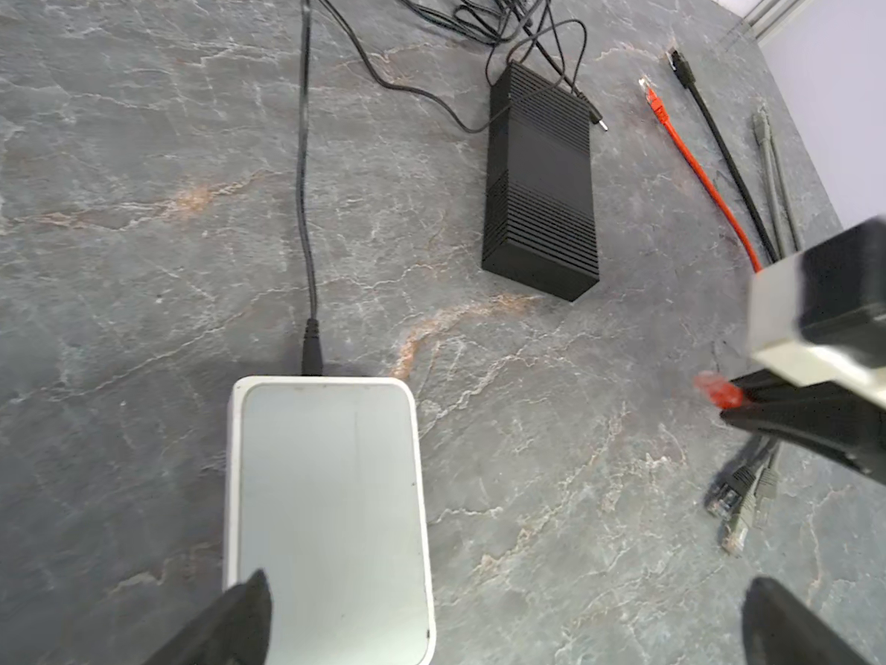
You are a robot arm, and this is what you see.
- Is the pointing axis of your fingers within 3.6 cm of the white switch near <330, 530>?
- nope
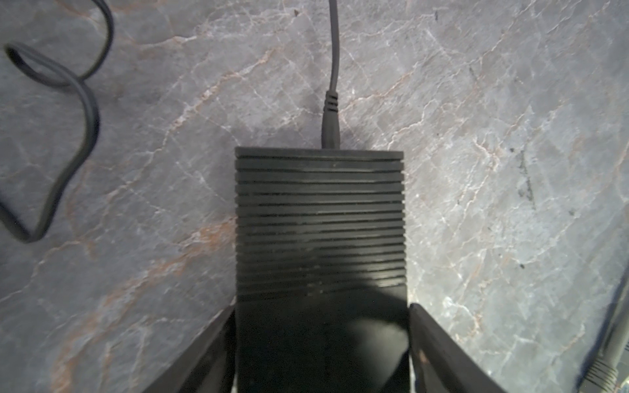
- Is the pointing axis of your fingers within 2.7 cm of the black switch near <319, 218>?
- nope
